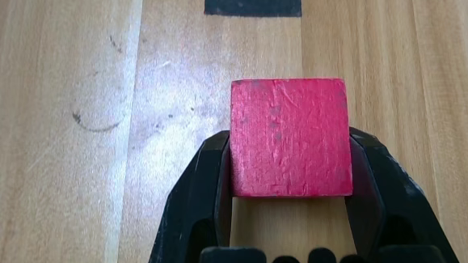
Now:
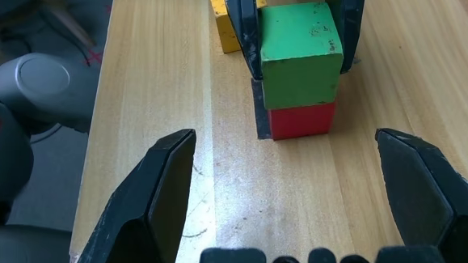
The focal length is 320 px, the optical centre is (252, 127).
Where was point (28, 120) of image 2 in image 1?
out of view
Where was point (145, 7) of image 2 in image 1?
out of view
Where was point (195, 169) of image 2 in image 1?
[113, 44]
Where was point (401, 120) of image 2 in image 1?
[403, 12]
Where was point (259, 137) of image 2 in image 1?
[206, 12]
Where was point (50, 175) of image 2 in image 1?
hidden
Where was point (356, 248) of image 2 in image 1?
hidden
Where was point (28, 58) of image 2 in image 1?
out of view
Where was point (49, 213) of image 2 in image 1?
hidden
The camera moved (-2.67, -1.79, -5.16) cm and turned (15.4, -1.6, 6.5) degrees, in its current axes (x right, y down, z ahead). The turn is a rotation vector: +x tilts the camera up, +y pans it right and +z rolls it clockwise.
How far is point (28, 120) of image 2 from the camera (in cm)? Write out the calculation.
Match in image 1: out of view, so can't triangulate
Depth ≈ 41.1 cm
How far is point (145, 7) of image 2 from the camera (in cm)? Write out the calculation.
Match in image 1: out of view, so can't triangulate
Depth ≈ 28.9 cm
